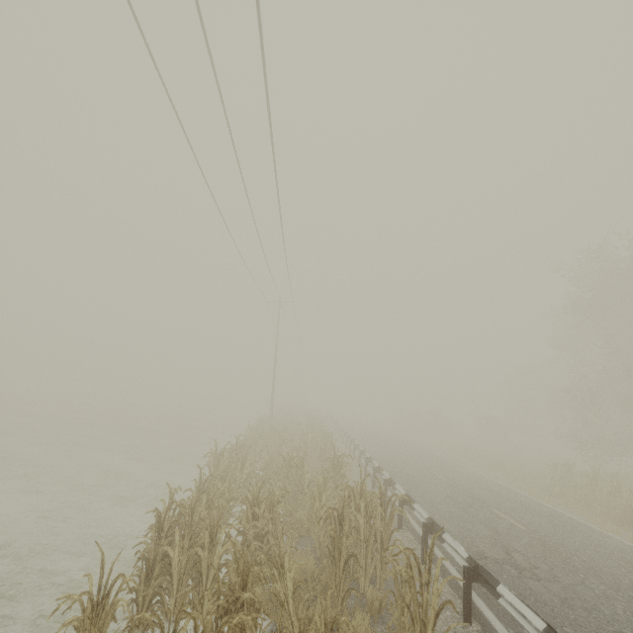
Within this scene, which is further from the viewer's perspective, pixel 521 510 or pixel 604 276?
pixel 604 276

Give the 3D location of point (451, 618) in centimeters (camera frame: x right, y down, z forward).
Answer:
(246, 550, 576)

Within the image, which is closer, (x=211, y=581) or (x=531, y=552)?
(x=211, y=581)

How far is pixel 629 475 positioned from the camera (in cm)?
1719

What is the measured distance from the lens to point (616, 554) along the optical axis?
904 centimetres

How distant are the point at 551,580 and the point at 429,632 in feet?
16.2

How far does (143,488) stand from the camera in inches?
475

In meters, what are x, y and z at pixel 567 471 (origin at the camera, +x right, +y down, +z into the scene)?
(13.94, 8.60, 17.59)

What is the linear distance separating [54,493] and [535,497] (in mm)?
20301

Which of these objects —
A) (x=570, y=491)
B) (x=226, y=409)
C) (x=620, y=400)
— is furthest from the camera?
(x=226, y=409)

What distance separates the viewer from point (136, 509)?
1007 cm

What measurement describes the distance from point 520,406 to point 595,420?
88.2 ft

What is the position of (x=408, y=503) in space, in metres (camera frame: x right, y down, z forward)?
(2.85, 5.78, 9.77)

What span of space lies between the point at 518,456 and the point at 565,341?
513 inches

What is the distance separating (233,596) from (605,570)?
9.43 meters

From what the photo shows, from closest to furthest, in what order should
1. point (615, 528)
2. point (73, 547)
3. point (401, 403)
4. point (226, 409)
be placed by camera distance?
point (73, 547) → point (615, 528) → point (226, 409) → point (401, 403)

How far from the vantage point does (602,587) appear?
7.01m

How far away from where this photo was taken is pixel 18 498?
9.98 m

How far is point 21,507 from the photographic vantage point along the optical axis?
9391mm

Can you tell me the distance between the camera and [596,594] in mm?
6660

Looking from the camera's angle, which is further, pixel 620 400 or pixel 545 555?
pixel 620 400

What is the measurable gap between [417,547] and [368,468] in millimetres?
8641
